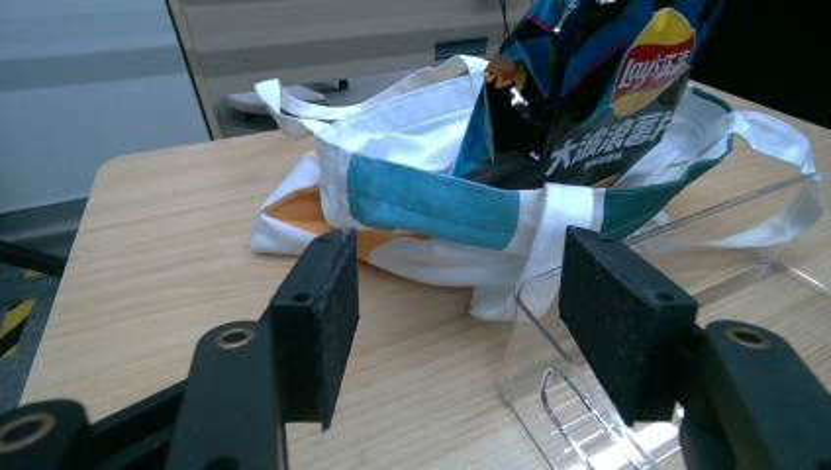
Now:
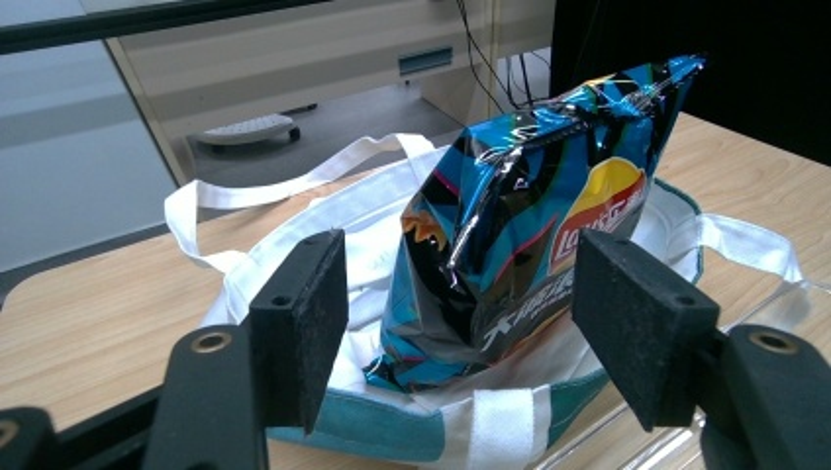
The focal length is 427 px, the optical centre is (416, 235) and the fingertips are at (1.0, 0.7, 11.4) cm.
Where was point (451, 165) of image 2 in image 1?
[542, 7]
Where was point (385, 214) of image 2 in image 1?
[444, 122]
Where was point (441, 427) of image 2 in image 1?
[518, 206]
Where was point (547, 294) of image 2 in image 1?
[602, 144]
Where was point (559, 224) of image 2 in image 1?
[627, 50]
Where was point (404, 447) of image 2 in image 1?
[483, 227]
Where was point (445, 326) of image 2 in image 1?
[513, 155]
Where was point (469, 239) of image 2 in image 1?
[558, 48]
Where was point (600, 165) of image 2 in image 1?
[663, 10]
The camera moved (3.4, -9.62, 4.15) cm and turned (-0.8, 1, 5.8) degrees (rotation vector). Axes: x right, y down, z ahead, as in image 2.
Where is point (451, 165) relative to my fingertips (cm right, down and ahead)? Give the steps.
In image 1: (542, 7)
Lens distortion: small
Corrected for the turn = (542, 7) rotated by (0.8, -1, -5.8) degrees = (511, -11)
Disparity in y = -11 - 165 = -176 px
Pixels from centre = -11 - 235 = -246 px
Depth = (focal length * move down - pixels from centre * move ahead) / disparity = (427 * (-9.62) - (-246) * 4.15) / (-176) = (-4107.74 - (-1020.9)) / (-176) = -3086.84 / (-176) = 17.5 cm
Right of the camera = (x - centre x) * depth / focal length = (451 - 416) * 17.5 / 427 = 1.4 cm
Down from the camera = (y - centre y) * depth / focal length = (165 - 235) * 17.5 / 427 = -2.9 cm
Offset = (right, down, depth) - fingertips = (1.4, -2.9, 17.5) - (1.0, 0.7, 11.4) = (0.4, -3.6, 6.1) cm
Between the fingers? no
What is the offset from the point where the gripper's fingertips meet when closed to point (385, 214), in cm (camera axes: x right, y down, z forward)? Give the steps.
In image 1: (444, 122)
Lens distortion: small
Corrected for the turn = (444, 122) rotated by (0.8, -1, -5.8) degrees = (425, 114)
Disparity in y = 114 - 214 = -100 px
Pixels from centre = 114 - 235 = -121 px
Depth = (focal length * move down - pixels from centre * move ahead) / disparity = (427 * (-9.62) - (-121) * 4.15) / (-100) = (-4107.74 - (-502.15)) / (-100) = -3605.59 / (-100) = 36.1 cm
Right of the camera = (x - centre x) * depth / focal length = (385 - 416) * 36.1 / 427 = -2.6 cm
Down from the camera = (y - centre y) * depth / focal length = (214 - 235) * 36.1 / 427 = -1.8 cm
Offset = (right, down, depth) - fingertips = (-2.6, -1.8, 36.1) - (1.0, 0.7, 11.4) = (-3.6, -2.5, 24.7) cm
Between the fingers? no
